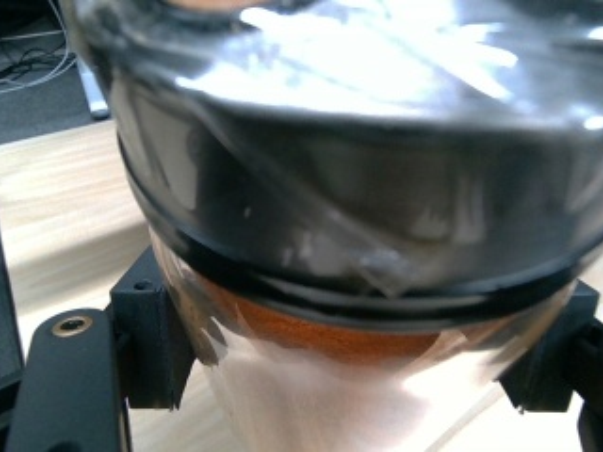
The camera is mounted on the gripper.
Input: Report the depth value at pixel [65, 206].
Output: Around 29.6 centimetres.
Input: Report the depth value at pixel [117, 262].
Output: Around 27.0 centimetres.
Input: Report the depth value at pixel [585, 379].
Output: Around 7.1 centimetres.
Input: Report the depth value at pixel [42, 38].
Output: Around 183.1 centimetres.
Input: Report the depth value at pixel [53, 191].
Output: Around 30.5 centimetres.
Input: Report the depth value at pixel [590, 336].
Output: Around 7.5 centimetres.
